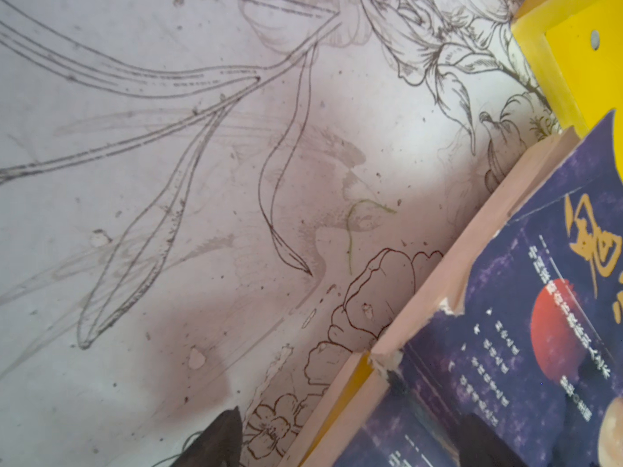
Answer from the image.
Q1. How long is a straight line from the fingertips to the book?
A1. about 0.089 meters

